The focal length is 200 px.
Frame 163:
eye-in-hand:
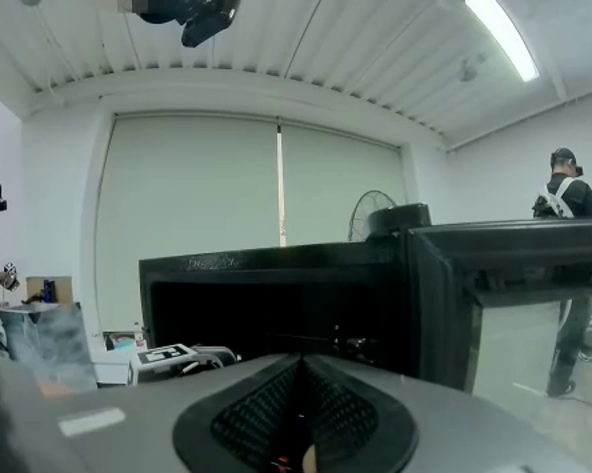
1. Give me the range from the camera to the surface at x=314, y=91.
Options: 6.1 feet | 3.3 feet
6.1 feet
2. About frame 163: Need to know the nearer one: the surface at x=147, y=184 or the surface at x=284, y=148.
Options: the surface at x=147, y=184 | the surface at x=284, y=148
the surface at x=147, y=184
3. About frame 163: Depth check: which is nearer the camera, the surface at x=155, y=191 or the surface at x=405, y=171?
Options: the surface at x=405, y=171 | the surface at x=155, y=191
the surface at x=155, y=191
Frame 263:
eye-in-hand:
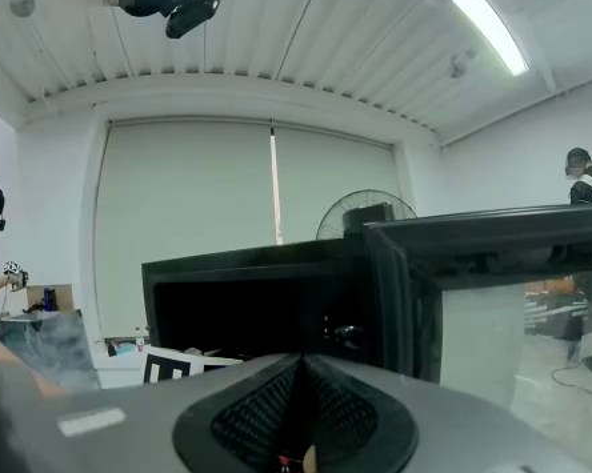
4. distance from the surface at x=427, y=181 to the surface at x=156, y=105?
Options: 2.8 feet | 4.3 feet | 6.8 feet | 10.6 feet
10.6 feet
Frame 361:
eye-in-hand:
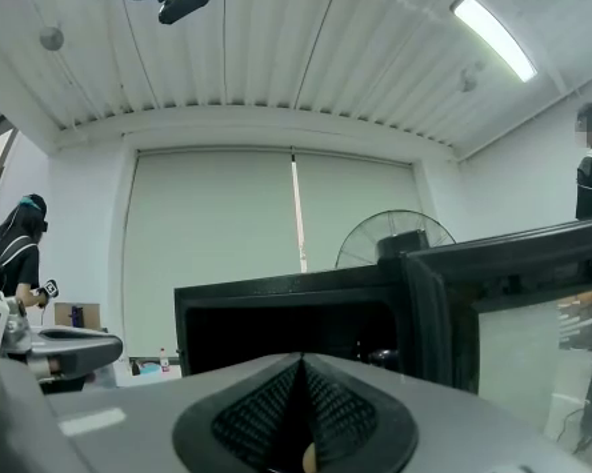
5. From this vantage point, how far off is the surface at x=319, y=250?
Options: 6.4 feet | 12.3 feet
6.4 feet
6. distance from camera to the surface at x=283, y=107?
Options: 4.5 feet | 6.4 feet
6.4 feet
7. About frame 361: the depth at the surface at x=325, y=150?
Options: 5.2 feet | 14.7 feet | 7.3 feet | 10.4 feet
7.3 feet
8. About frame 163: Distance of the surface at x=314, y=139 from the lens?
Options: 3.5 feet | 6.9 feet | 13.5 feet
6.9 feet
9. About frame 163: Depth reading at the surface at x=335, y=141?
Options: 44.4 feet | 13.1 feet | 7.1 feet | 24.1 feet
7.1 feet
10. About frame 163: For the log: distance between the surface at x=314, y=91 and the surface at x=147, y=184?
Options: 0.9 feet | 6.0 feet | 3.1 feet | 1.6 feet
6.0 feet
